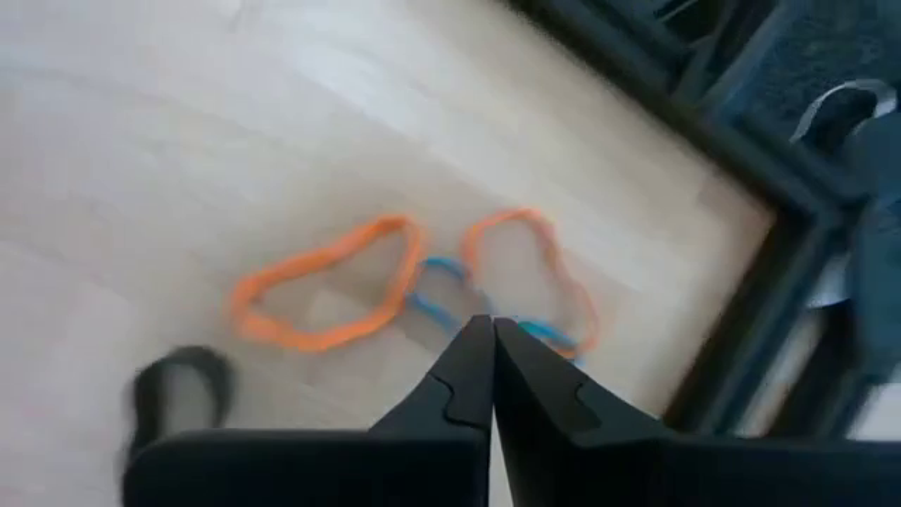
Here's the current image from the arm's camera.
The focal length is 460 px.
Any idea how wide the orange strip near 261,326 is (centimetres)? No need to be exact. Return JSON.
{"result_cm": 4}
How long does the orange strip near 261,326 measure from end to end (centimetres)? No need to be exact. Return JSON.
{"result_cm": 7}
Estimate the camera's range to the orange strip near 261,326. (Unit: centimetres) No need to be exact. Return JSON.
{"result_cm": 16}
